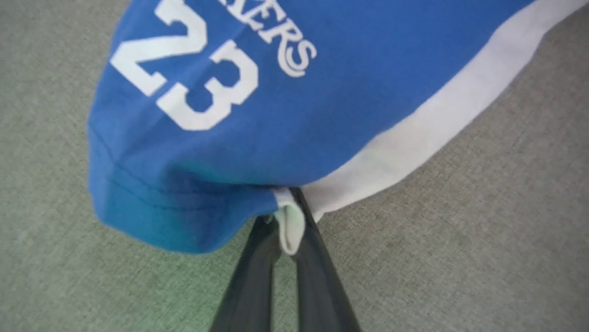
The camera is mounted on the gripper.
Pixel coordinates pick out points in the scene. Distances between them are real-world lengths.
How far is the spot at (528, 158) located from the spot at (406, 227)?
Approximately 6.4cm
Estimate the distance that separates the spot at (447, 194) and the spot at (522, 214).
Approximately 3.8cm
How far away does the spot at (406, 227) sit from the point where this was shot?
Approximately 9.4cm
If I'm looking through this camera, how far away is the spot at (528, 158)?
Approximately 9.6cm
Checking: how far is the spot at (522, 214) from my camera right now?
Approximately 9.6cm
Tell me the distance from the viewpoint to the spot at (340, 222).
Approximately 9.4cm
